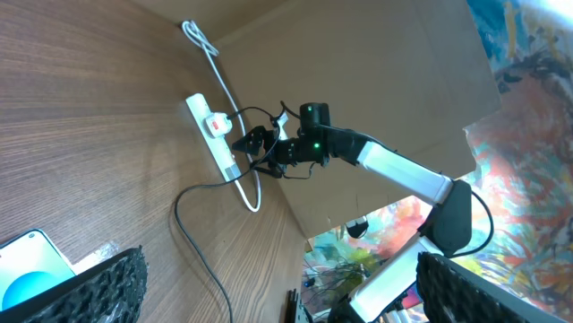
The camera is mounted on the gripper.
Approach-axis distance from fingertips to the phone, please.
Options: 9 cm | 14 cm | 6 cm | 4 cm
9 cm
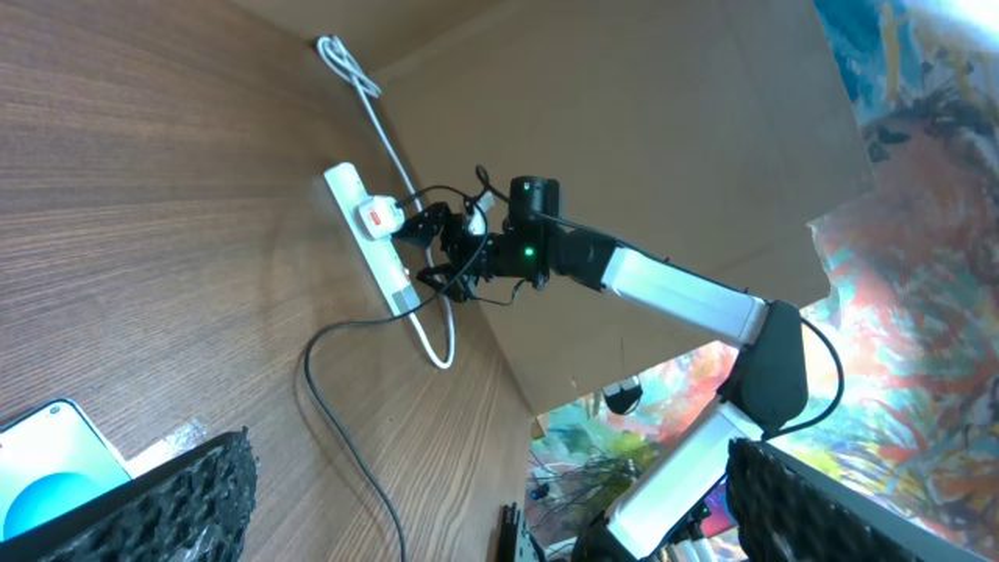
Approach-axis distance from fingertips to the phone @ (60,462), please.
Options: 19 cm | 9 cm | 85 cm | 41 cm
9 cm
